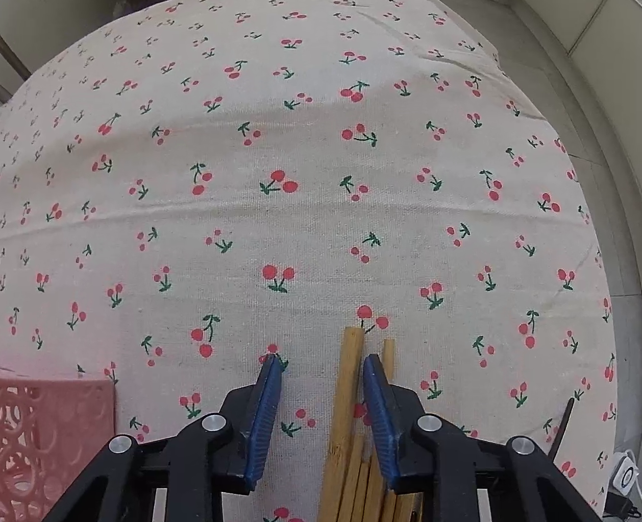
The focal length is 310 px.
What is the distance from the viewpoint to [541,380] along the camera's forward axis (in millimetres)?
117

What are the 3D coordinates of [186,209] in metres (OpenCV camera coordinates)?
(-0.065, -0.026, 0.142)

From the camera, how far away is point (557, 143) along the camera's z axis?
162 mm

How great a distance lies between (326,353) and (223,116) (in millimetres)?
130

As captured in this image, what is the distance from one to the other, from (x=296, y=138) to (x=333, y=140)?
1.8cm

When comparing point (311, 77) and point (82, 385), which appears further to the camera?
point (311, 77)

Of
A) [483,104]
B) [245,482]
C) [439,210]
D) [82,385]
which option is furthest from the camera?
[483,104]

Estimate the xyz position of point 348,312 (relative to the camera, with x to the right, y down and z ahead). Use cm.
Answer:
(1.1, 2.1, 12.8)

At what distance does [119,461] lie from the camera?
2.11 inches

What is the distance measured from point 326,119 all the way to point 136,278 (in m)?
0.122

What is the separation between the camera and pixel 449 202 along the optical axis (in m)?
0.142

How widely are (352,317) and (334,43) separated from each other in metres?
0.170

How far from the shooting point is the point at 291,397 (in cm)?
11.8

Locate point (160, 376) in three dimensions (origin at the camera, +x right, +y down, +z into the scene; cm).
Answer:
(-7.2, 5.0, 12.1)

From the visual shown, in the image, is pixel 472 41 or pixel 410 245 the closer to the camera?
pixel 410 245

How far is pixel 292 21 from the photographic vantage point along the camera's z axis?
179 mm

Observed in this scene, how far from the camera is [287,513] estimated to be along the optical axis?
103 millimetres

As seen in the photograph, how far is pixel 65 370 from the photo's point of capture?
0.121m

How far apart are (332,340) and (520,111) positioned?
0.195 m

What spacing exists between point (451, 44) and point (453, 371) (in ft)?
0.695

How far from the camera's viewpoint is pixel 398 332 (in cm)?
12.6

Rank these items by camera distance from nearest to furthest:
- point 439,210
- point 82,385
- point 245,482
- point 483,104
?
point 245,482 < point 82,385 < point 439,210 < point 483,104

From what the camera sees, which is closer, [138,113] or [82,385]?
[82,385]
